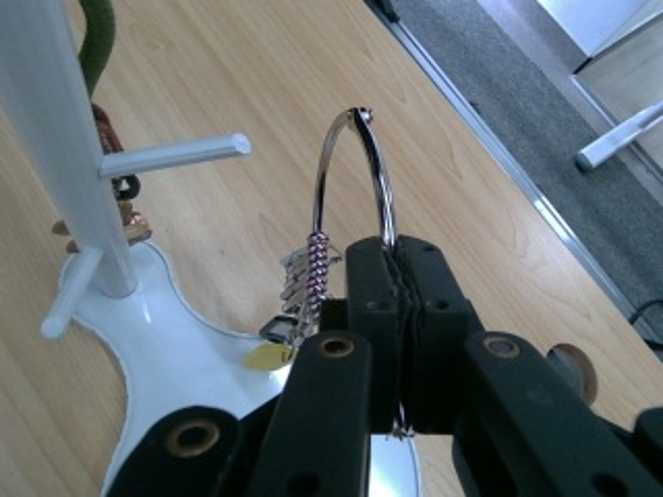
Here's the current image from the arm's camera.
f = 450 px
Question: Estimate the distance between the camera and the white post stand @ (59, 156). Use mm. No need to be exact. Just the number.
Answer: 132

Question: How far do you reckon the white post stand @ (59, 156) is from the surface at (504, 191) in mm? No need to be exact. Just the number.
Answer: 340

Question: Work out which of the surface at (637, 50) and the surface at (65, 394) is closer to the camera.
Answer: surface at (65, 394)

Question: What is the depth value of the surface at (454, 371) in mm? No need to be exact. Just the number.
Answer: 79

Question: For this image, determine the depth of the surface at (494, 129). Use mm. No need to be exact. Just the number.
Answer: 1356

